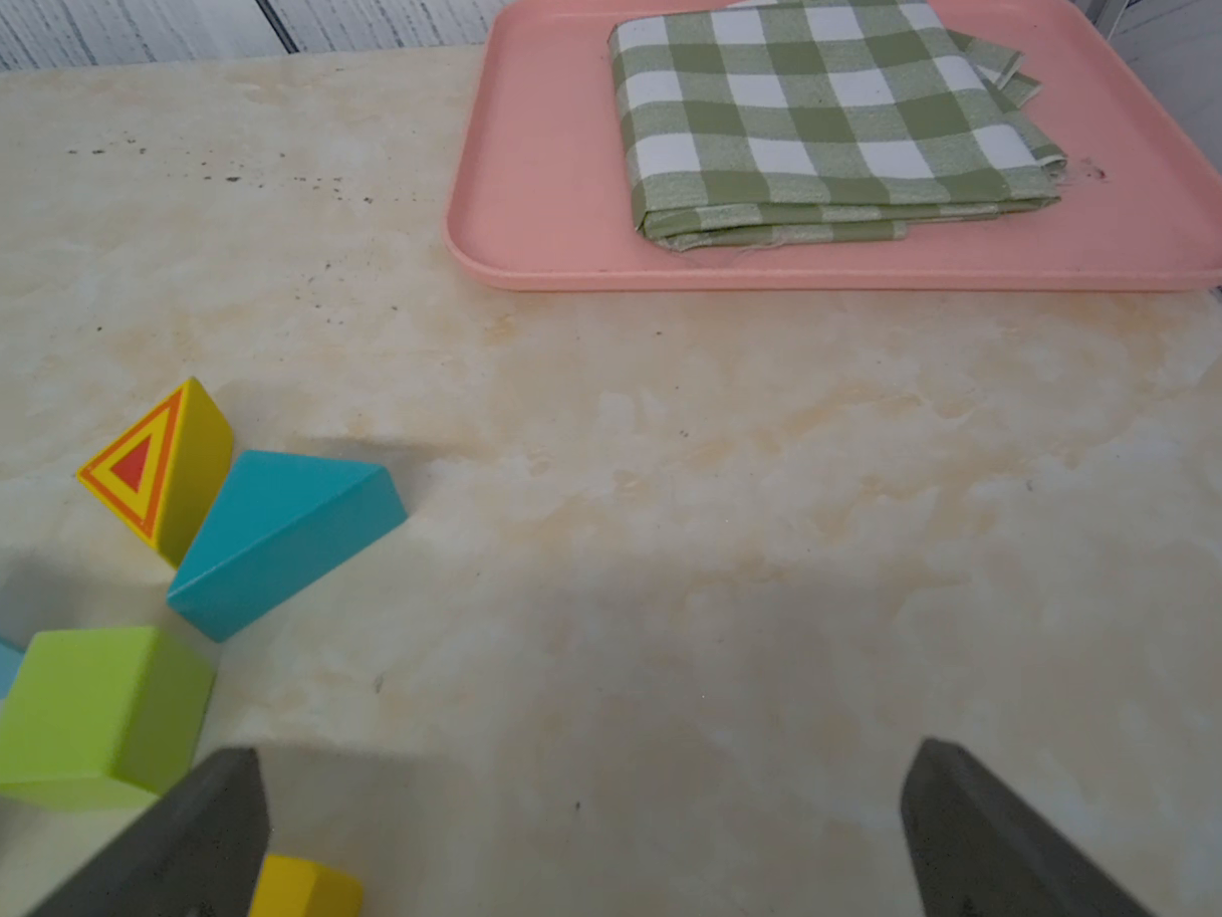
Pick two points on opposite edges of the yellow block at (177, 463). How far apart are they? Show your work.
True span ≈ 4.0 cm
Edges: (124, 522), (222, 416)
Span in pixels = √((222 − 124)² + (522 − 416)²) = 144 px
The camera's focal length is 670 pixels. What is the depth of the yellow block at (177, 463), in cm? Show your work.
Depth = focal length × true span / span in pixels = 670 × 4.0 / 144 = 18.6 cm
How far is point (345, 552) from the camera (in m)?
0.188
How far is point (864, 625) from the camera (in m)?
0.174
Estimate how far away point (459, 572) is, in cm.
18.6
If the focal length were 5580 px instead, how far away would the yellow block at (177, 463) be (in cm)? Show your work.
Depth = focal length × true span / span in pixels = 5580 × 4.0 / 144 = 155.0 cm
